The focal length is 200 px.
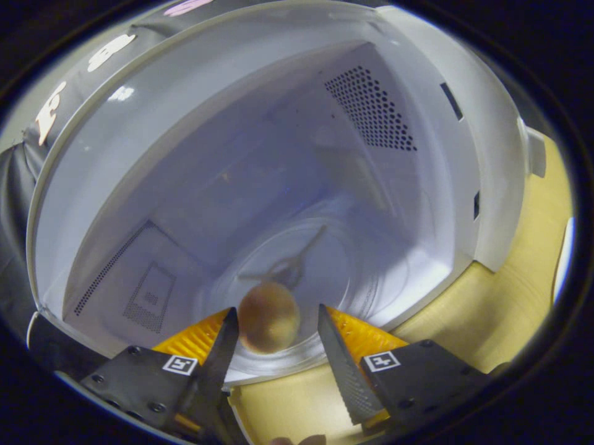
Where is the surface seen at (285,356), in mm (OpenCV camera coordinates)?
(-7, 144, 147)

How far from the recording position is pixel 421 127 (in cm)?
7.8

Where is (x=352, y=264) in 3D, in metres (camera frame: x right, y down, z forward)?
(0.058, 0.048, 0.195)

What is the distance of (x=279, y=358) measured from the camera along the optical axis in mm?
148

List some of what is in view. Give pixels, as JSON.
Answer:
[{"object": "white microwave", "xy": [252, 111]}, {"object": "glass turntable", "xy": [369, 272]}]

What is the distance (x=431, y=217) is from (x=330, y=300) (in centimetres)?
12.3

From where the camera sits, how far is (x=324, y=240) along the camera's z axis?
0.239 m

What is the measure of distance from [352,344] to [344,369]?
0.018 m

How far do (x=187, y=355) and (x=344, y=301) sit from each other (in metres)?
0.143

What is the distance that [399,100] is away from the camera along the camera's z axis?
0.072m

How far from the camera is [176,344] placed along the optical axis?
7.3 centimetres

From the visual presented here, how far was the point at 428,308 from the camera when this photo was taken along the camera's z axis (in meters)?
0.149

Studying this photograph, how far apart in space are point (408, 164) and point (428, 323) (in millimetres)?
164

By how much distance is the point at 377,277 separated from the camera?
0.555 feet

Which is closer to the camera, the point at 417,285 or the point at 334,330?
the point at 334,330

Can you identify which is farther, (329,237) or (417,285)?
(329,237)

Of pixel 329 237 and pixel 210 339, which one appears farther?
pixel 329 237

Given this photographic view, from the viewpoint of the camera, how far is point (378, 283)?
0.163 meters
